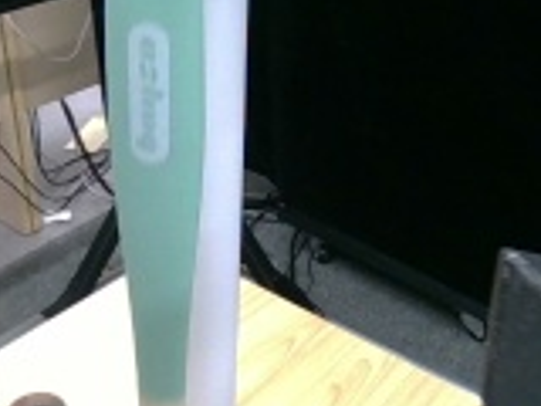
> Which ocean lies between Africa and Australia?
The Indian Ocean lies between Africa and Australia.
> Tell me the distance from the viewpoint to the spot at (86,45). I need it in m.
1.84
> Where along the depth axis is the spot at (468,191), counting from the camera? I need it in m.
1.47
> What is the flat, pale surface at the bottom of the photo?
A wooden tabletop
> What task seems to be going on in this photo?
A long green and white object seems to be held up or handled over a table.
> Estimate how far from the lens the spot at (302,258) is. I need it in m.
1.91
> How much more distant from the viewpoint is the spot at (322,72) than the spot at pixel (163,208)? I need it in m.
1.42
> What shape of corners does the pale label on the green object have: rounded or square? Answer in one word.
Rounded
